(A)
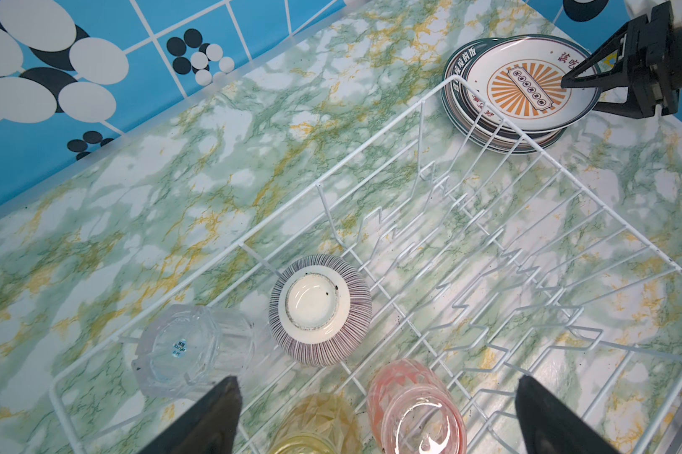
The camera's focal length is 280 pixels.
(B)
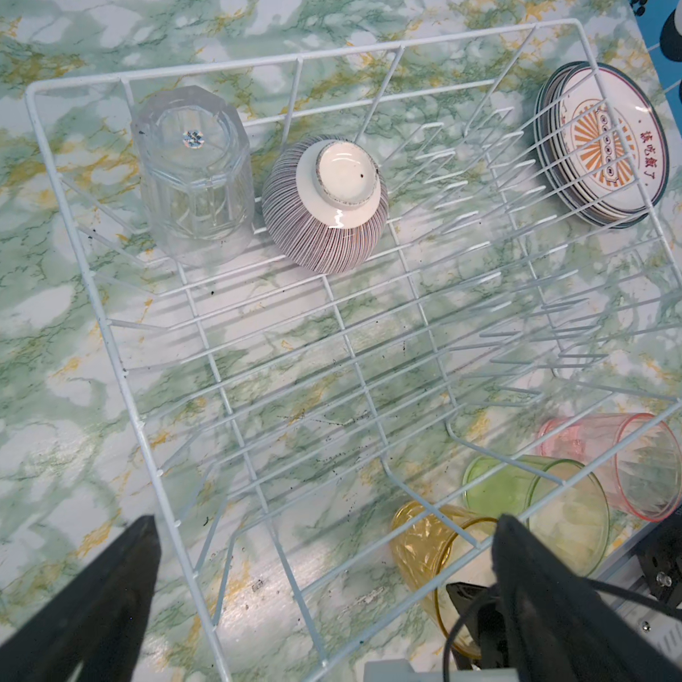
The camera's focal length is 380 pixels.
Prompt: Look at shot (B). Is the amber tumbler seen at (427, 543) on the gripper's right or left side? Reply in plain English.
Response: To line up with the amber tumbler seen at (427, 543), the gripper must shift right.

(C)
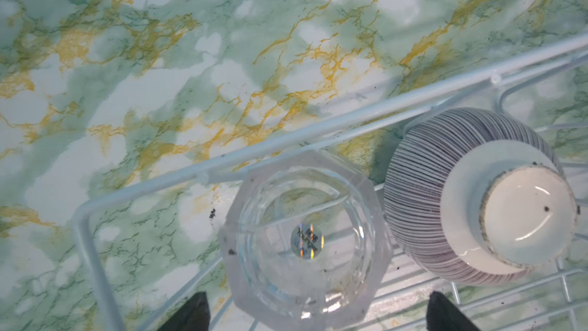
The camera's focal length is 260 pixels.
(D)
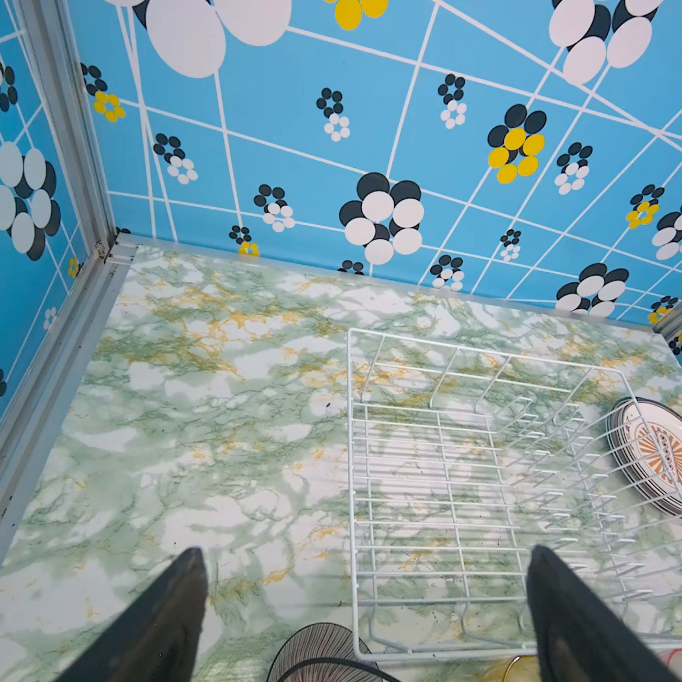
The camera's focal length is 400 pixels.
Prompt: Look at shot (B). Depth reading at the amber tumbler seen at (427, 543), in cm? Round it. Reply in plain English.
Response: From the lens, the amber tumbler seen at (427, 543) is about 29 cm away.

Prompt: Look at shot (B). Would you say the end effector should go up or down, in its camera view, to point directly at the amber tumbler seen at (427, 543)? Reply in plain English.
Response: For the jaws to point directly at the amber tumbler seen at (427, 543), the camera frame direction is down.

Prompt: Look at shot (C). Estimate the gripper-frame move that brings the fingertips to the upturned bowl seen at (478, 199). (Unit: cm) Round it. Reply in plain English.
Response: In the tool frame, the upturned bowl seen at (478, 199) is offset from the fingertips by 8 cm right, 1 cm up and 5 cm forward.

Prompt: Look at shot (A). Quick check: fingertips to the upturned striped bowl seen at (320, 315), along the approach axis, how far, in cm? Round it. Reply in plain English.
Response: Looking down the gripper's axis, the fingertips are behind the upturned striped bowl seen at (320, 315) by 14 cm.

